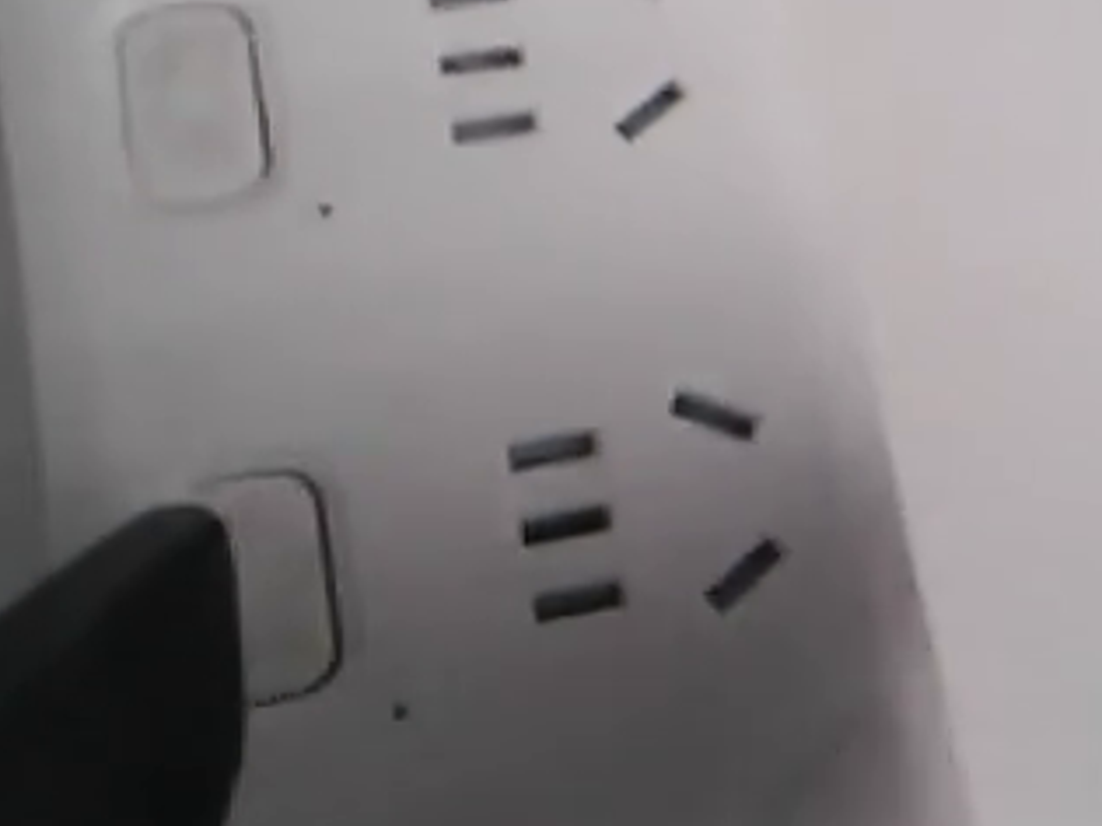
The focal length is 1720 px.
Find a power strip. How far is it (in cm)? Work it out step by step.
Pixel: (414, 190)
Endpoints: (37, 364), (829, 272)
Size in the image = √((829 - 37)² + (364 - 272)²) = 797 px
Physical size ≈ 7.0 cm
Distance from the camera = focal length × physical size / size in the image = 1720 × 7.0 / 797 = 15.1 cm
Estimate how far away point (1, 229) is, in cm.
17.7
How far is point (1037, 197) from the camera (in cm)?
19.4
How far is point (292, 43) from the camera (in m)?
0.157
